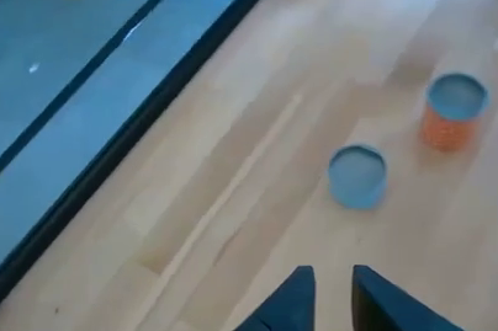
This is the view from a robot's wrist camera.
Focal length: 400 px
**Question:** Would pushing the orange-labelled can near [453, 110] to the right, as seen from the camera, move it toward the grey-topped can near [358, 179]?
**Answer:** No.

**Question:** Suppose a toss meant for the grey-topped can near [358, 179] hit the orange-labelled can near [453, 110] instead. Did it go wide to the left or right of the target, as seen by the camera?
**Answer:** Right.

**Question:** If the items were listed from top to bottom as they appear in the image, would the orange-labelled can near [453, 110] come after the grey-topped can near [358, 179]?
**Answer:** No.

